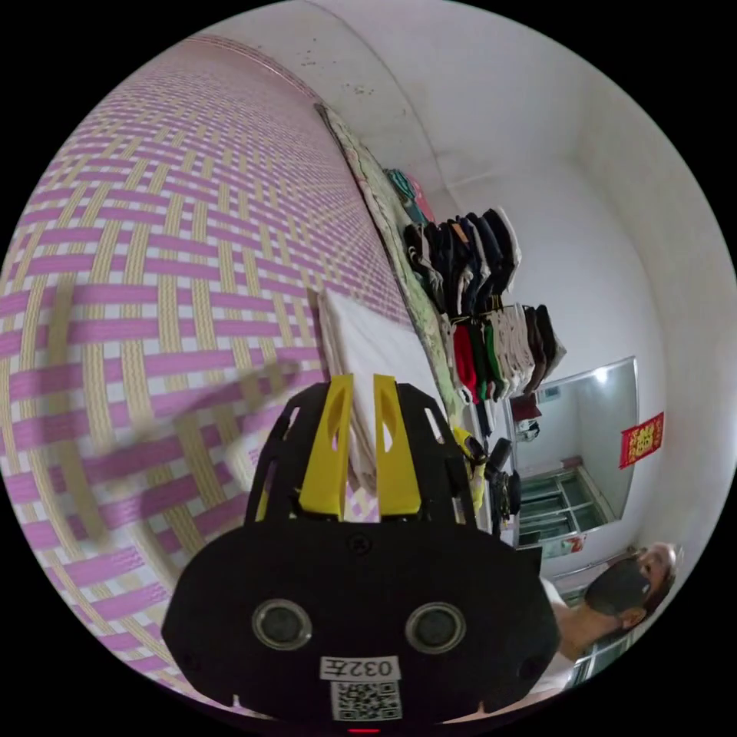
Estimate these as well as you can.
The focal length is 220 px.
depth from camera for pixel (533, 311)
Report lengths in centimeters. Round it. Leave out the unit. 59
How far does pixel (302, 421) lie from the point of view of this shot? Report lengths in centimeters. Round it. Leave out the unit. 9
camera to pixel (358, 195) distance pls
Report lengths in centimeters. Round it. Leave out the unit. 63
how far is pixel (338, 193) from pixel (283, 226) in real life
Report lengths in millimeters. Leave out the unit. 360
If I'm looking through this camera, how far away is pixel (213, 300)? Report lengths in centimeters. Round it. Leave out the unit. 13
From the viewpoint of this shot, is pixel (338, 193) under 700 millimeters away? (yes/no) Yes
